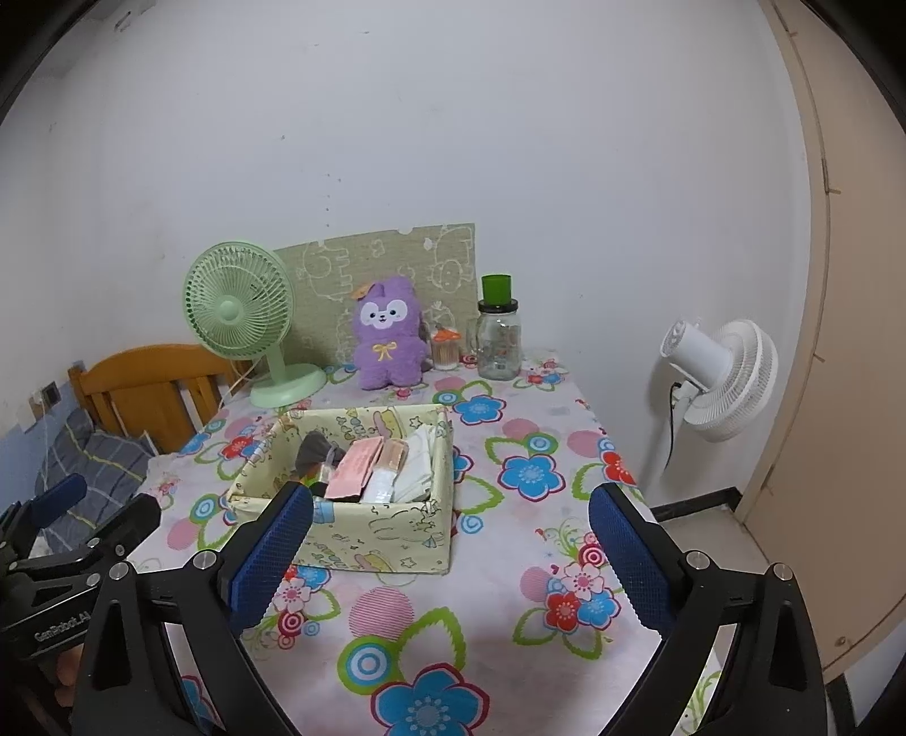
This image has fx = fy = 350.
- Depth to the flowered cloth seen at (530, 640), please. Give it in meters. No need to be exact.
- 0.22 meters
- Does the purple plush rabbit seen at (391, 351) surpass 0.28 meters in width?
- no
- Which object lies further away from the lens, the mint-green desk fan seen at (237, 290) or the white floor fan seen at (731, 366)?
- the white floor fan
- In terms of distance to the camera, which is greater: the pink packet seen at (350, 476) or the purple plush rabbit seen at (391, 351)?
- the purple plush rabbit
